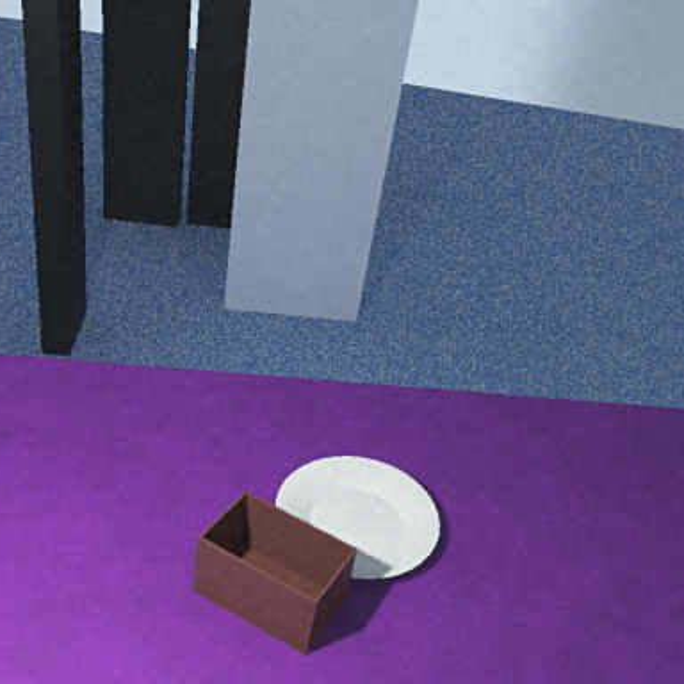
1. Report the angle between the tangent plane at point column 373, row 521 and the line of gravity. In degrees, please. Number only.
90
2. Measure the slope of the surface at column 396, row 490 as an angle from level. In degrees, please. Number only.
23
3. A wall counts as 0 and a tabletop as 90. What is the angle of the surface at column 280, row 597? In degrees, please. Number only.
0
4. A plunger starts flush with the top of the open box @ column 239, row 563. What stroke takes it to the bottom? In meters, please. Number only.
0.077
